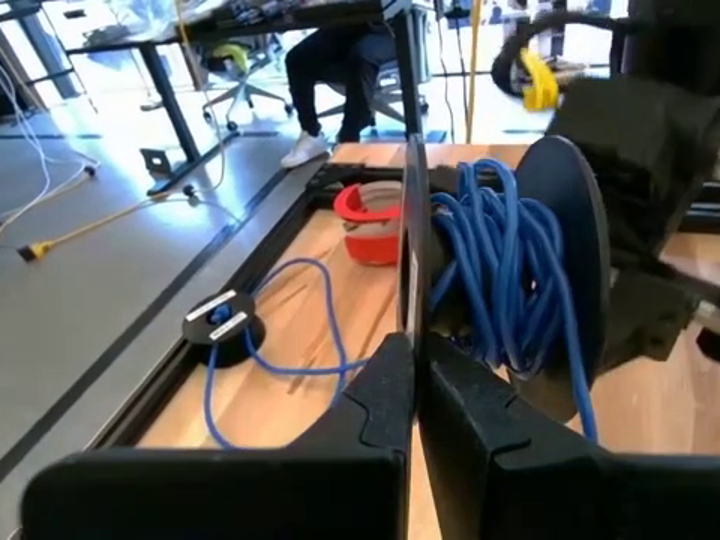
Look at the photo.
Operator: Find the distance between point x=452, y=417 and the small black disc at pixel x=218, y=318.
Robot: 0.4m
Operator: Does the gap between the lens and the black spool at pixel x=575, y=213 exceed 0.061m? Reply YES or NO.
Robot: YES
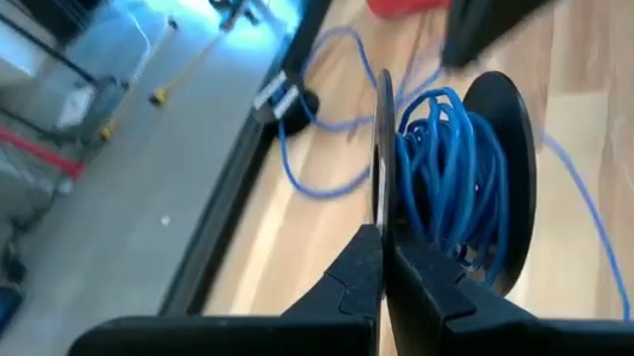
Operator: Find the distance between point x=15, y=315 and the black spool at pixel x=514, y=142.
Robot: 2.9m
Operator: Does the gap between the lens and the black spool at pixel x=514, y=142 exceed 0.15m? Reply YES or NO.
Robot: NO
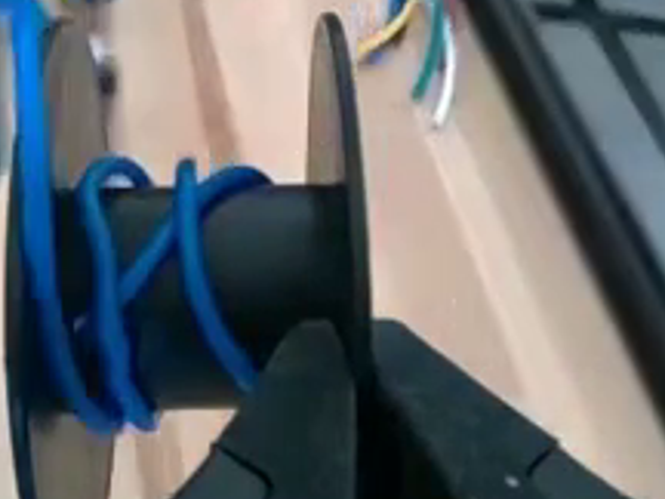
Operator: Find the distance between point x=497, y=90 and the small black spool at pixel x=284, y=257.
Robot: 0.4m
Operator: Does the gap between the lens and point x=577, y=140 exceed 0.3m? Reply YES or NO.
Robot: YES
